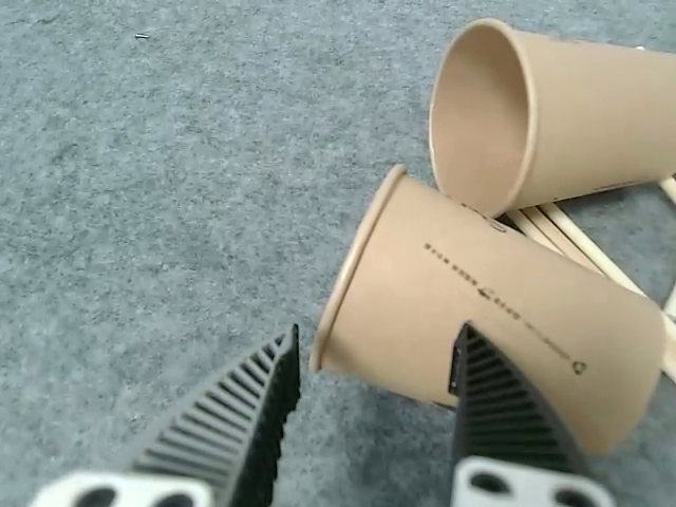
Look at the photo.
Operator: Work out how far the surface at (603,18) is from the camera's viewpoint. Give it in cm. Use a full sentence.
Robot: The surface at (603,18) appears at a camera distance of 27.5 centimetres.
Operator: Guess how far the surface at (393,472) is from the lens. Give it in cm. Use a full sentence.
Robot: From the lens, the surface at (393,472) is about 15.8 centimetres away.
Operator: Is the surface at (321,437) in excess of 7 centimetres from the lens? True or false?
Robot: true
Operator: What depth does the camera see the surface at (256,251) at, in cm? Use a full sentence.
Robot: The z-distance from the camera to the surface at (256,251) is 20.4 centimetres.
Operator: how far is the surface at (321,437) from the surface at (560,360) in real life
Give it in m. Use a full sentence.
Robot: As the crow flies, the surface at (560,360) to the surface at (321,437) is 0.083 metres.
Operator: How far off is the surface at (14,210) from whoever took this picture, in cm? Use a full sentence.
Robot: The camera sees the surface at (14,210) at a depth of 22.0 centimetres.
